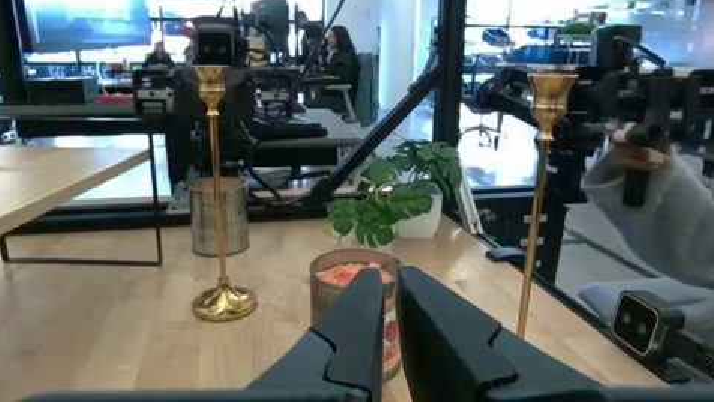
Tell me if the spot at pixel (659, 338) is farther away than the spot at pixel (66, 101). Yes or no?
no
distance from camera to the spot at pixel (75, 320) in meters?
0.471 m
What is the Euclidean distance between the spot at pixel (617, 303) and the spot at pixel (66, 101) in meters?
1.086 m
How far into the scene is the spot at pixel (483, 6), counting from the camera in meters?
4.355 m
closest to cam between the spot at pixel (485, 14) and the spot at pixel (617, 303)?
the spot at pixel (617, 303)
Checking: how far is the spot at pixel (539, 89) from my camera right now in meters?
0.332 m
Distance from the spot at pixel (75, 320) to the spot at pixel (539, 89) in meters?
0.470 m
